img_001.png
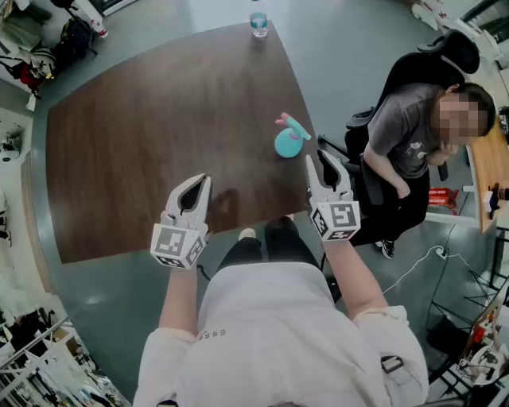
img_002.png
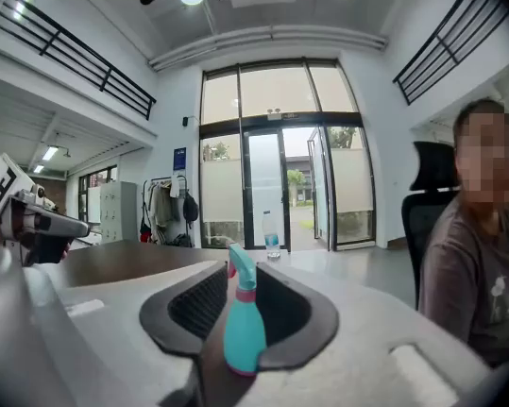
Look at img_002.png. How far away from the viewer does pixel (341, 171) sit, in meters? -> around 2.45 m
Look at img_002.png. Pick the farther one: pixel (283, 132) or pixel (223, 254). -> pixel (283, 132)
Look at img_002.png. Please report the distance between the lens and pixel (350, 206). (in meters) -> around 2.45 m
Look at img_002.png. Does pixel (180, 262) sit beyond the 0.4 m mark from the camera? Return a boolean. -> true
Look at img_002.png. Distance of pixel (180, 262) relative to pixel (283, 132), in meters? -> around 2.72 m
